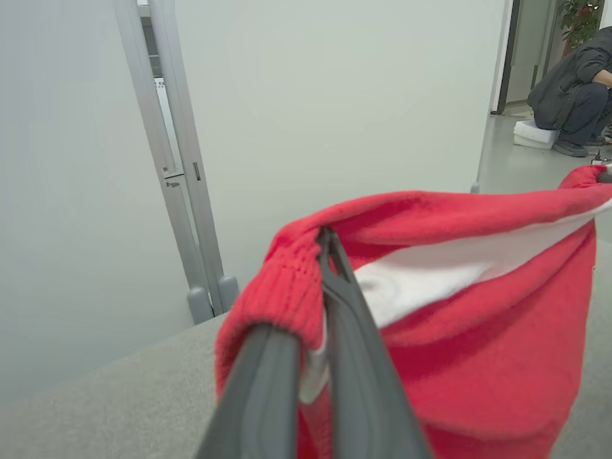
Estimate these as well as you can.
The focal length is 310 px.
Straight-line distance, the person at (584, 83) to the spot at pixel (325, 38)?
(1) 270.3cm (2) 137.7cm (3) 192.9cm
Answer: 1
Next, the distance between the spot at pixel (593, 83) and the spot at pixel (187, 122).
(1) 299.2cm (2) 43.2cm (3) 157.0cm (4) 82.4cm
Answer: 1
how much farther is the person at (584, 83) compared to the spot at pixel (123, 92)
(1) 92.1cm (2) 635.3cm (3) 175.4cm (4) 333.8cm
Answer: 3
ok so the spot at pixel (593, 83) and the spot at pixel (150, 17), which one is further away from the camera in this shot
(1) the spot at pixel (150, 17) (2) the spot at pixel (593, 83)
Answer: 2
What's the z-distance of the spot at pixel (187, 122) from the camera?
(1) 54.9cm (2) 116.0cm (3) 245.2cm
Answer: 1
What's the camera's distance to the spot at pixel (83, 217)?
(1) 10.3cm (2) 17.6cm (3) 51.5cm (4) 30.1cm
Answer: 3
